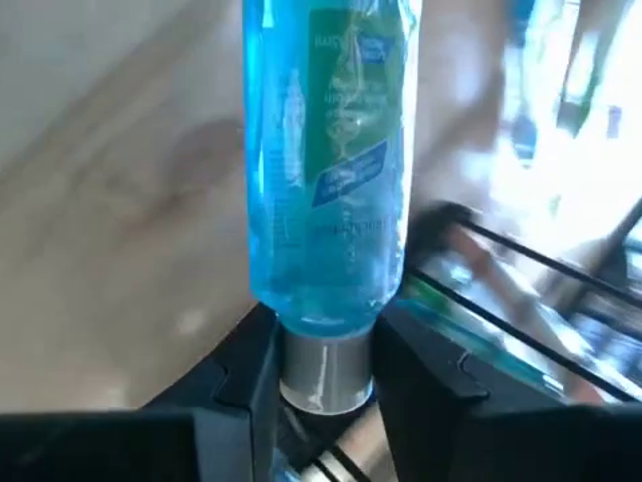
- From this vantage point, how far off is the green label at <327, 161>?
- It's about 0.069 meters away.
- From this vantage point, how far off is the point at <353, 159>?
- It's about 0.070 meters away.
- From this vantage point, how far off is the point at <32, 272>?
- It's about 0.079 meters away.
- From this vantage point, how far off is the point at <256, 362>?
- It's about 0.070 meters away.
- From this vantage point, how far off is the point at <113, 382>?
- It's about 0.106 meters away.
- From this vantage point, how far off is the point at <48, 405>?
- It's about 0.095 meters away.
